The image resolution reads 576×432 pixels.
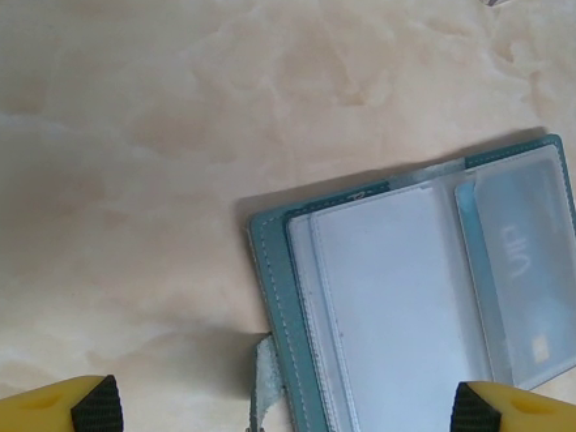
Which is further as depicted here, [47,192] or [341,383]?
[341,383]

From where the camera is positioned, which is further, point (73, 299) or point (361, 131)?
point (361, 131)

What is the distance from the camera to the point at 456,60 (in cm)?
21.4

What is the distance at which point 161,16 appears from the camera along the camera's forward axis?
15.9 centimetres

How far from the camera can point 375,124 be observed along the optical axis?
19.4cm

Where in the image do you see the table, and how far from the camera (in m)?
(69, 95), 0.146 m

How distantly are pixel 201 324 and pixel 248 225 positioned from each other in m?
0.034

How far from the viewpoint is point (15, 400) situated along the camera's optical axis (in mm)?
79

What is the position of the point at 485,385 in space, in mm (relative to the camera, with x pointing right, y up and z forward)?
(33, -28, 86)

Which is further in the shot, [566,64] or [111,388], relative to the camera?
[566,64]

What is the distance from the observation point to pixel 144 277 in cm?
15.4

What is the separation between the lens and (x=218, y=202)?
0.165 meters

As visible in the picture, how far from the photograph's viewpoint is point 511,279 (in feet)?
0.677

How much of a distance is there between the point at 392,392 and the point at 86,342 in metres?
0.104

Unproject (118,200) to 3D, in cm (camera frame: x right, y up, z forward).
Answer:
(-5.0, 0.5, 15.1)

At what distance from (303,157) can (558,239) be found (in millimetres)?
120

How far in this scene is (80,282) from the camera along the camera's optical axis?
0.145 metres

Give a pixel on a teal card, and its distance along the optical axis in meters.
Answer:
(528, 278), 0.210 meters

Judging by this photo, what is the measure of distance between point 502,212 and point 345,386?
9.5cm
